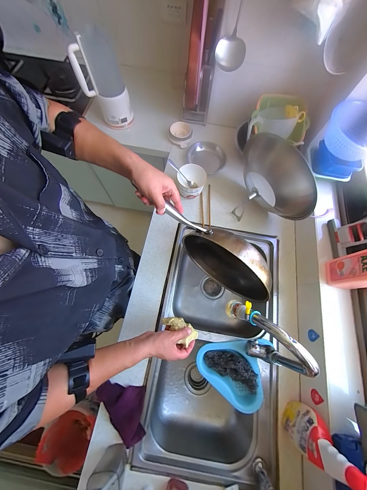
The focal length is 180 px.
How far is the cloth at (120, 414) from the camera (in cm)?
52.7
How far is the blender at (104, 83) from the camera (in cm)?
76.8
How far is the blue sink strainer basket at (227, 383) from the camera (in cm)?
59.6
